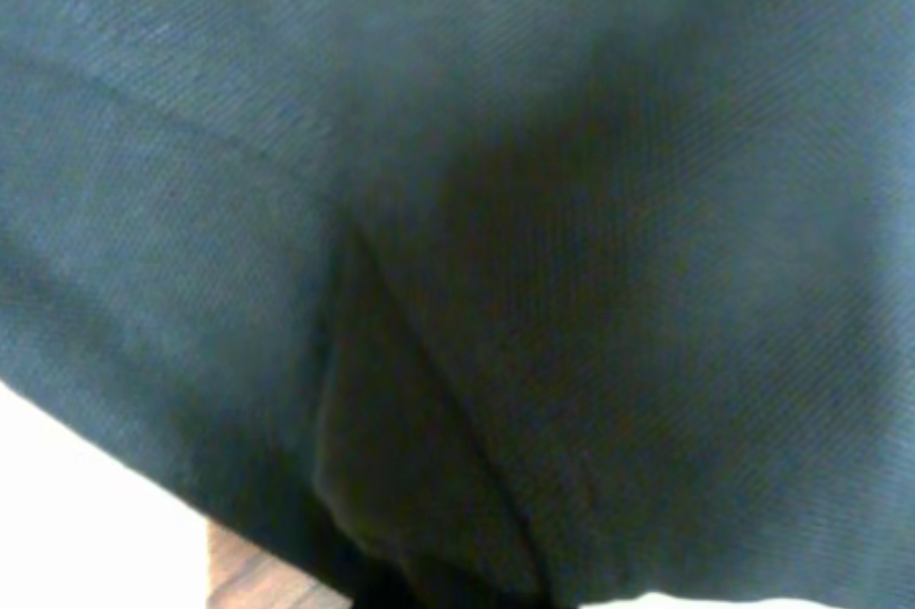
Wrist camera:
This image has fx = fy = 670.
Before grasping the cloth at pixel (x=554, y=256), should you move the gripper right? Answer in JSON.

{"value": true}

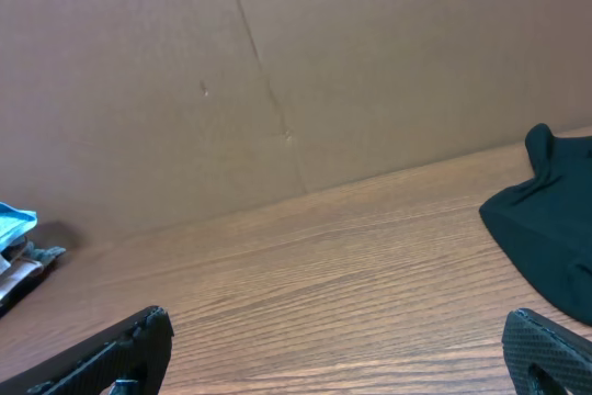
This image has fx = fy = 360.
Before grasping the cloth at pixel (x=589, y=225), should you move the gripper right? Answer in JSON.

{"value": true}

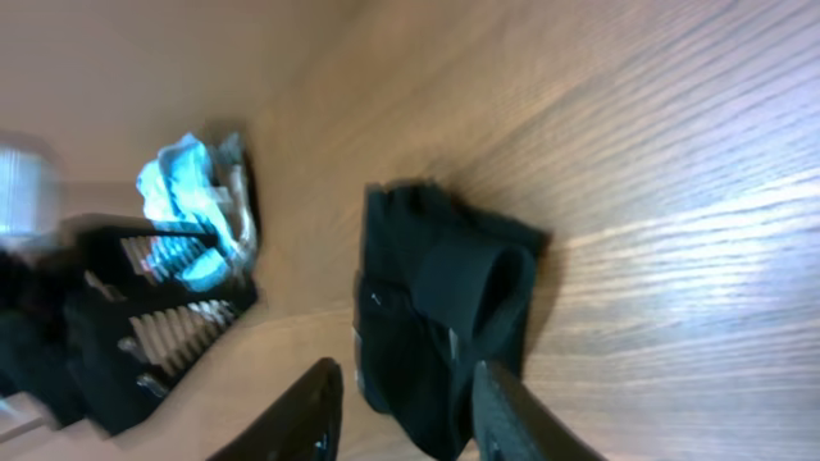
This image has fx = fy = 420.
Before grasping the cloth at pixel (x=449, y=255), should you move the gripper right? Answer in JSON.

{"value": true}

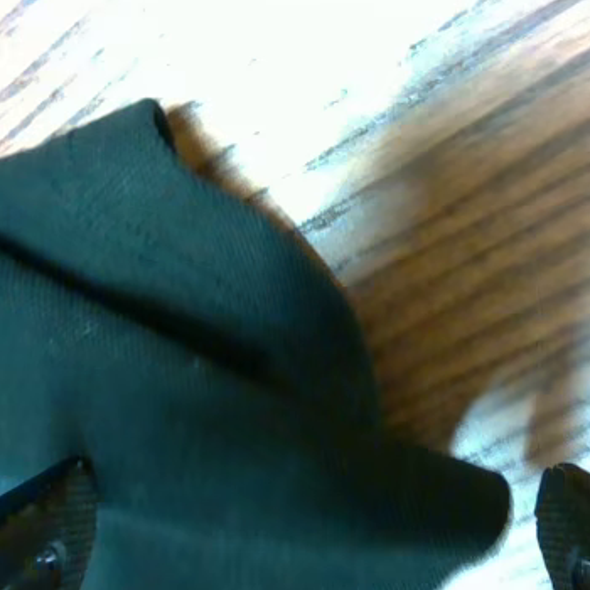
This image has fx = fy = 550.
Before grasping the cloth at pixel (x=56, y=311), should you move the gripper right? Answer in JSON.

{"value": false}

